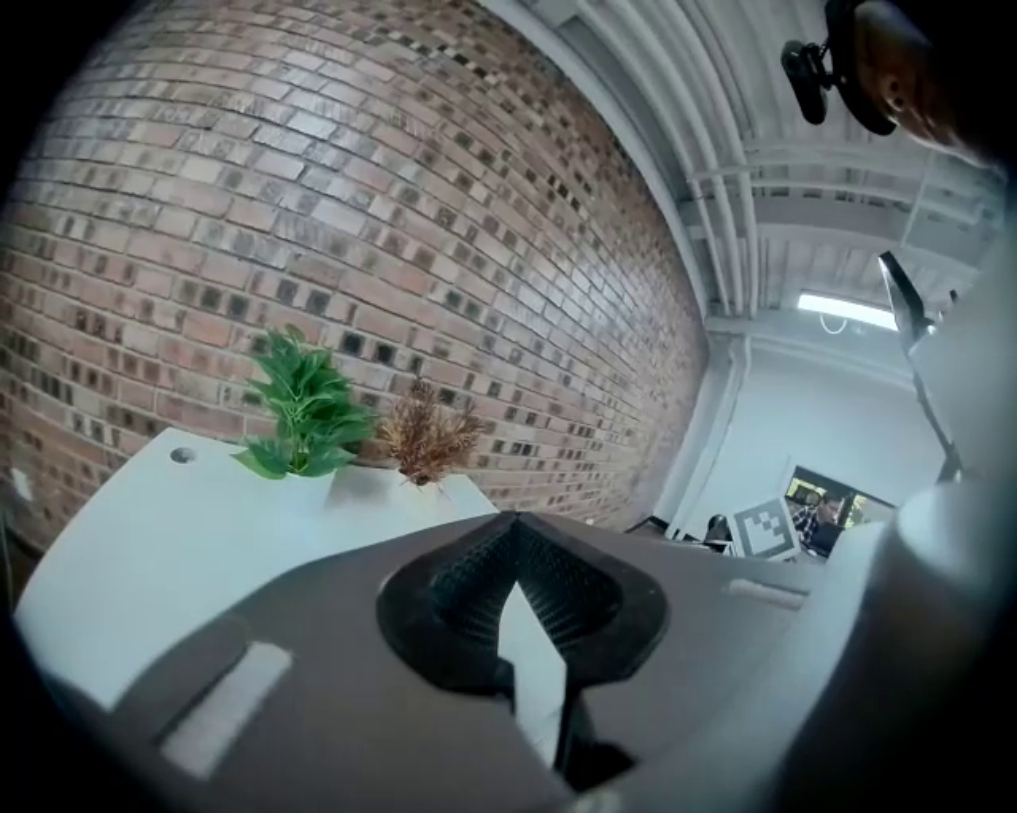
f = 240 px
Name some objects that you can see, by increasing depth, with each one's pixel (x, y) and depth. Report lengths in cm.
1. green potted plant: [310, 402], 27.9 cm
2. brown dried plant: [426, 439], 41.6 cm

